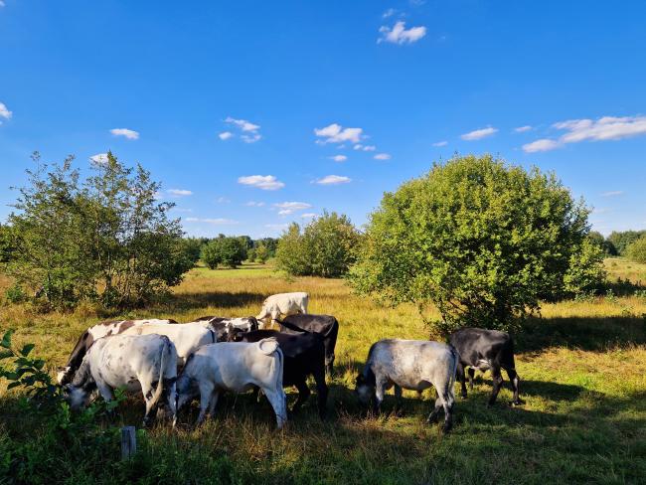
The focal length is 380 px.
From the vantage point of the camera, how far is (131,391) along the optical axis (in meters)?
6.61

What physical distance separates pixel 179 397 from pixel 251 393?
200cm

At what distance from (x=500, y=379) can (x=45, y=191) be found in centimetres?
1847

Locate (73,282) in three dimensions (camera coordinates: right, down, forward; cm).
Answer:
(-1026, 165, 1542)

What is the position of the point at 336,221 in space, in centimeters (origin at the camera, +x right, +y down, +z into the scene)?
(170, -271, 4759)

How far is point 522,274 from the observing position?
36.8 ft

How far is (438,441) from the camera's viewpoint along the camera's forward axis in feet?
19.4

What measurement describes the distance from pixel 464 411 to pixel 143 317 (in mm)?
12693

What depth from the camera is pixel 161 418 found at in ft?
20.0

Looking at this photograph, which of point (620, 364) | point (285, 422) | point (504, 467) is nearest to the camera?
point (504, 467)

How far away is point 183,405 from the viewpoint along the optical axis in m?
6.64

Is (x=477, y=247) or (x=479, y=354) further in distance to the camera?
(x=477, y=247)

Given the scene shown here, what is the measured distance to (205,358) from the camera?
6.52 meters

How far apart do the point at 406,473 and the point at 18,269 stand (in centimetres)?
1783

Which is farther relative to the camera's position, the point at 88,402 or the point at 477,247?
the point at 477,247

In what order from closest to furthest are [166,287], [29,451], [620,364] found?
1. [29,451]
2. [620,364]
3. [166,287]

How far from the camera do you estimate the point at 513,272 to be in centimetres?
1165

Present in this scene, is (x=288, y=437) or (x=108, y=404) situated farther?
(x=288, y=437)

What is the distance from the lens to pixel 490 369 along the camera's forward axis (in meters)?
8.45

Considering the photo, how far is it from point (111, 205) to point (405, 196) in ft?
46.3

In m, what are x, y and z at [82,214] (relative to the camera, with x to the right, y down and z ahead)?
(-10.54, -1.24, 16.50)

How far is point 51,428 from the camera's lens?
4.27 metres

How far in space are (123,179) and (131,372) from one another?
13.3 meters
